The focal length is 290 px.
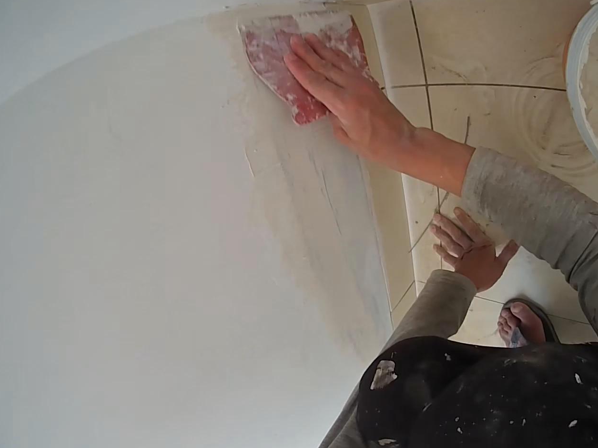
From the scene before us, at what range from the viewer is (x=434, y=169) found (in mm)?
267

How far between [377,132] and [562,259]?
0.229 metres

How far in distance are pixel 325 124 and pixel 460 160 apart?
164mm

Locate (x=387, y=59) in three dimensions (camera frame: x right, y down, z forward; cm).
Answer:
(12.4, -24.9, 37.6)

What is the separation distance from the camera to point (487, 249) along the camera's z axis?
0.402 meters

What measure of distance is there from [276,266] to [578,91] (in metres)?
0.340

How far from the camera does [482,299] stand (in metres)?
0.483

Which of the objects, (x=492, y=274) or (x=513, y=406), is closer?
(x=513, y=406)

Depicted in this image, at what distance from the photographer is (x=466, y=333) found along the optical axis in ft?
1.831

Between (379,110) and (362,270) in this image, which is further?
(362,270)

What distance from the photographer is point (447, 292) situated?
0.354 m

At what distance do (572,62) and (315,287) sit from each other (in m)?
0.377

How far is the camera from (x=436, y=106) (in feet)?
1.198

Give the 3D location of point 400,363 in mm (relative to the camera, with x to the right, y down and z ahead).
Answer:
(85, 123, 224)

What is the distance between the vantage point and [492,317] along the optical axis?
47.7 centimetres

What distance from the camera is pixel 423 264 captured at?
546mm

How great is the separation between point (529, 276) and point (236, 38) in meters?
0.555

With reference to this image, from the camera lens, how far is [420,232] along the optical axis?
0.511 metres

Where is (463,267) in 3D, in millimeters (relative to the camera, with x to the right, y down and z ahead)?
(266, 72, 421)

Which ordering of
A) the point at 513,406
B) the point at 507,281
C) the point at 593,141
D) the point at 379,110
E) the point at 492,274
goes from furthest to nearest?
1. the point at 507,281
2. the point at 492,274
3. the point at 379,110
4. the point at 593,141
5. the point at 513,406

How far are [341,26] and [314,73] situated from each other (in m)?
0.111

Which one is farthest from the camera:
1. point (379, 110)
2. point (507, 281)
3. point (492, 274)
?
point (507, 281)

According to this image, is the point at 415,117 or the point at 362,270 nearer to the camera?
the point at 415,117
